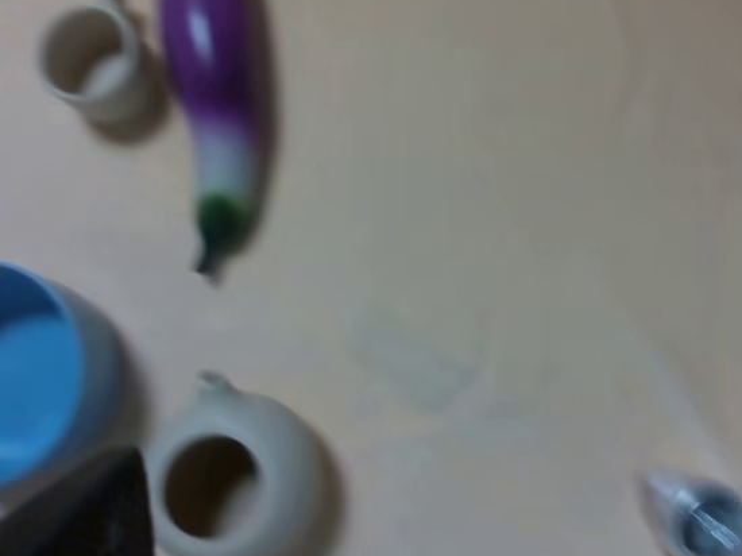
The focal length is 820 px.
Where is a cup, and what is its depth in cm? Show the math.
Pixel: (95, 62)
Opposite edges: (45, 83), (140, 42)
Span in pixels = √((140 − 45)² + (83 − 42)²) = 103 px
True span ≈ 5.3 cm
Distance = focal length × true span ÷ span in pixels = 820 × 5.3 ÷ 103 = 42.2 cm
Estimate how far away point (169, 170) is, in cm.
46.2
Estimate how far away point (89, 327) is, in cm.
41.3
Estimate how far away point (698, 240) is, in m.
0.441
